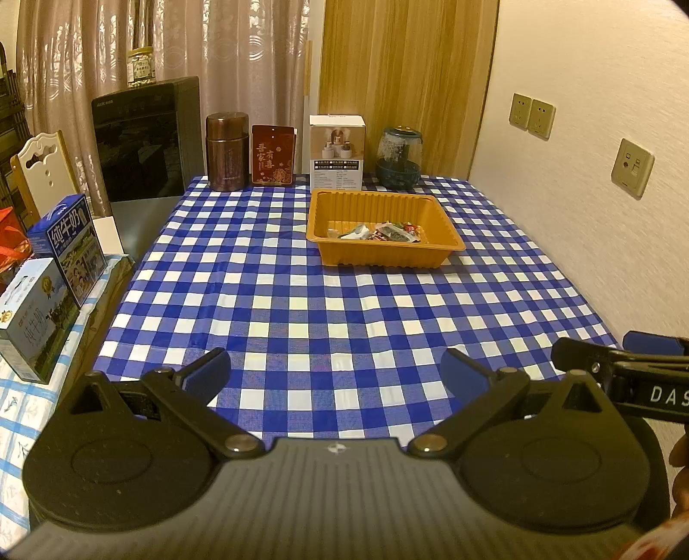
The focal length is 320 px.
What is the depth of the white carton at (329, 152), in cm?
78.5
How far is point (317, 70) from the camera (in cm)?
77.2
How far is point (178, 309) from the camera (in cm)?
44.6
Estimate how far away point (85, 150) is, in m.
1.424
